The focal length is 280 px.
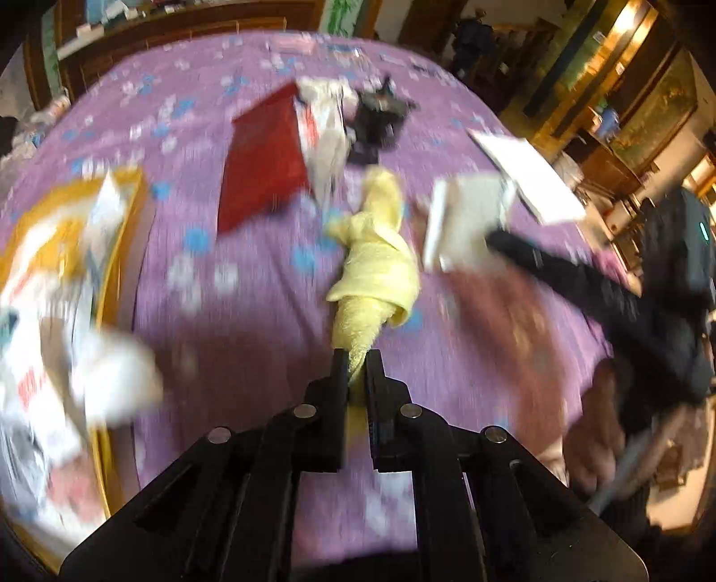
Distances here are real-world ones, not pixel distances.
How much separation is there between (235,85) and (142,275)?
0.31 m

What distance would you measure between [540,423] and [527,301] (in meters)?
0.11

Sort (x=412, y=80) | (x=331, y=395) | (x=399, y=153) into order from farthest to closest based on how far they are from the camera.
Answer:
(x=412, y=80) → (x=399, y=153) → (x=331, y=395)

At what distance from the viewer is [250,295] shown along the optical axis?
0.17 m

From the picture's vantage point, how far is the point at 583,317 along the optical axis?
239 mm

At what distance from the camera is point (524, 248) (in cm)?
13.8

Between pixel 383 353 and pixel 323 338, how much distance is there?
3.9 centimetres

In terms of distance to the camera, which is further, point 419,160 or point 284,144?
point 419,160

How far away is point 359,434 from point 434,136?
0.35 meters

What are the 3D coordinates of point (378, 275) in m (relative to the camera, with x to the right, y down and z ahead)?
(0.013, -0.010, 0.151)

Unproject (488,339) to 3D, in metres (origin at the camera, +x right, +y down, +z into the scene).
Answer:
(0.105, 0.036, 0.196)

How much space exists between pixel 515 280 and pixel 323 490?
236 mm

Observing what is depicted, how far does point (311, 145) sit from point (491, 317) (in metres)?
0.19

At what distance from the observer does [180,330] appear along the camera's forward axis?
14.6 cm

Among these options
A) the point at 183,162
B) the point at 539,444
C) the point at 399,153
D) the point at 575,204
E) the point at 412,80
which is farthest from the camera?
the point at 412,80

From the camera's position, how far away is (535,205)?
0.30m

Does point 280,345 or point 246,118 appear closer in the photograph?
point 280,345

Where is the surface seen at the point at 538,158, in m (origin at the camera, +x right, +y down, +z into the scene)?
(0.333, -0.244, 0.375)

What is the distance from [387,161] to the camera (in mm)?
262

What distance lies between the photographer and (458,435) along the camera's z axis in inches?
2.86

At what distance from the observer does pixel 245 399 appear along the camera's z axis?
14.0 centimetres

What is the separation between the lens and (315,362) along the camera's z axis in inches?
6.26

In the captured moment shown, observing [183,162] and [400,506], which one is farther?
[183,162]
